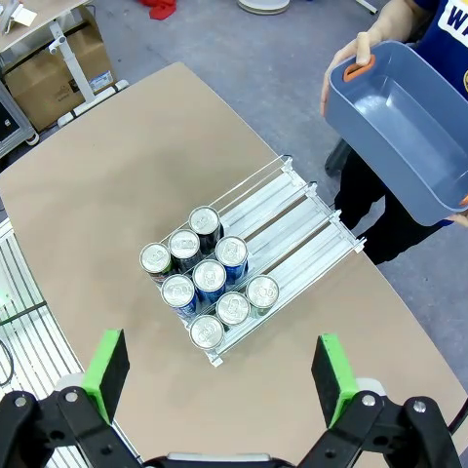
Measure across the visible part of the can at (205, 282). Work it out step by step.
Real size ≈ 4.9 cm
Edge pixels: (195, 286), (225, 276)
Size in the image = √((225 - 195)² + (286 - 276)²) = 32 px
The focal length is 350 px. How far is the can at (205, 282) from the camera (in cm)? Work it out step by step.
Depth = focal length × real size / size in the image = 350 × 4.9 / 32 = 53.6 cm
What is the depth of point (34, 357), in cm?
76.6
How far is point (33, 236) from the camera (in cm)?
72.7
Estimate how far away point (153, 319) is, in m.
0.66
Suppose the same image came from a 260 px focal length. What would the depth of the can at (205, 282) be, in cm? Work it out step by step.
Depth = focal length × real size / size in the image = 260 × 4.9 / 32 = 39.8 cm
